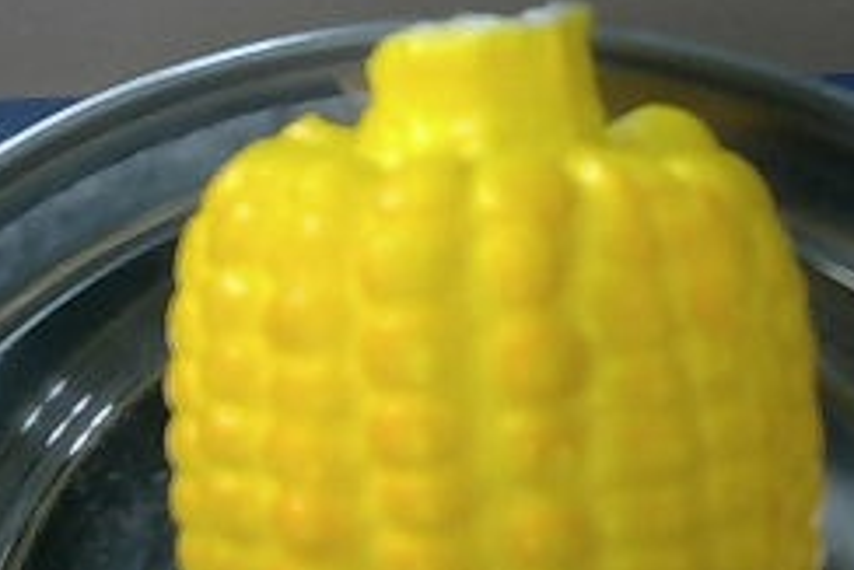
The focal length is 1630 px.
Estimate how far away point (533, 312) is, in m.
0.11
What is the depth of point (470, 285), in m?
0.11
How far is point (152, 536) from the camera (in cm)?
30.1
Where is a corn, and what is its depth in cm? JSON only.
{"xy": [495, 403], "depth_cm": 11.1}
